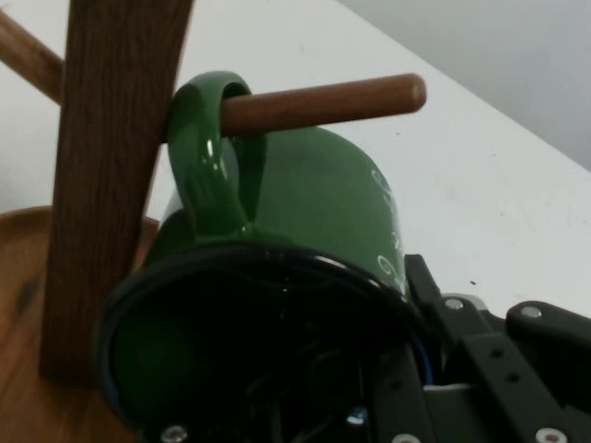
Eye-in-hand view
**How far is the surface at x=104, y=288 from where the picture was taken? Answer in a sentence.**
The range from the camera to the surface at x=104, y=288 is 0.185 meters.

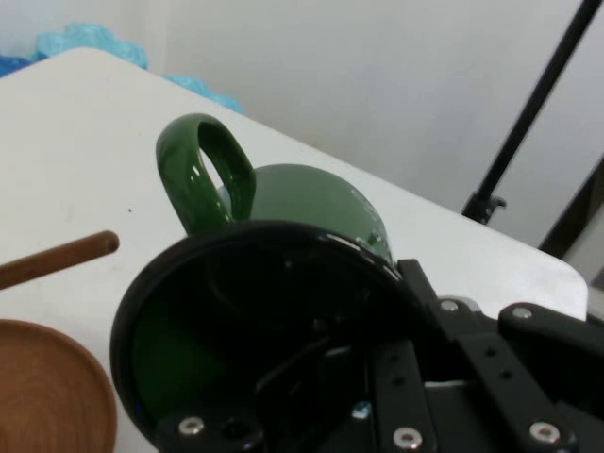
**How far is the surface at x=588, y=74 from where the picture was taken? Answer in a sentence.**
The range from the camera to the surface at x=588, y=74 is 0.869 meters.

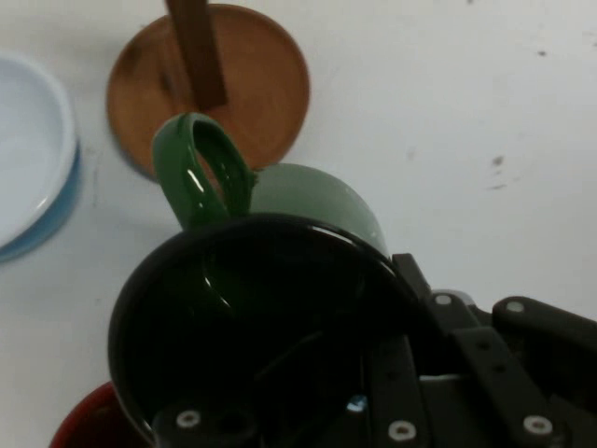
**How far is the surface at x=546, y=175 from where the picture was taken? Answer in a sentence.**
The range from the camera to the surface at x=546, y=175 is 0.399 meters.

